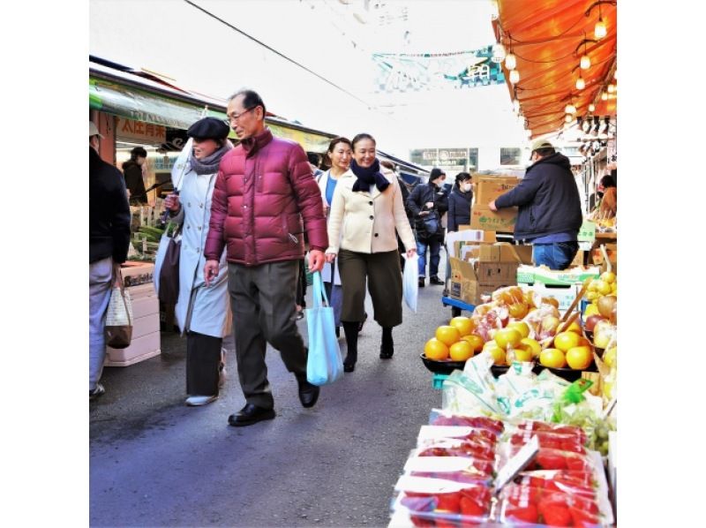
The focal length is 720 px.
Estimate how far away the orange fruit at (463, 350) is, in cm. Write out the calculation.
Opposite edges: (449, 350), (474, 350)
Actual size ≈ 12.3 cm
Size in the image = 474 − 449 = 25 px
Distance = focal length × actual size ÷ size in the image = 720 × 12.3 ÷ 25 = 354.2 cm
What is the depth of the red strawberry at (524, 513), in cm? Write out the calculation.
Opposite edges: (502, 512), (540, 515)
Actual size ≈ 9.9 cm
Size in the image = √((540 − 502)² + (515 − 512)²) = 38 px
Distance = focal length × actual size ÷ size in the image = 720 × 9.9 ÷ 38 = 187.6 cm
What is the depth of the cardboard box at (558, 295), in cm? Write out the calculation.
Opposite edges: (532, 288), (580, 288)
Actual size ≈ 35.4 cm
Size in the image = 580 − 532 = 48 px
Distance = focal length × actual size ÷ size in the image = 720 × 35.4 ÷ 48 = 531.0 cm
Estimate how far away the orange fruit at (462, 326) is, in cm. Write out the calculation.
Opposite edges: (449, 324), (475, 324)
Actual size ≈ 14.0 cm
Size in the image = 475 − 449 = 26 px
Distance = focal length × actual size ÷ size in the image = 720 × 14.0 ÷ 26 = 387.7 cm
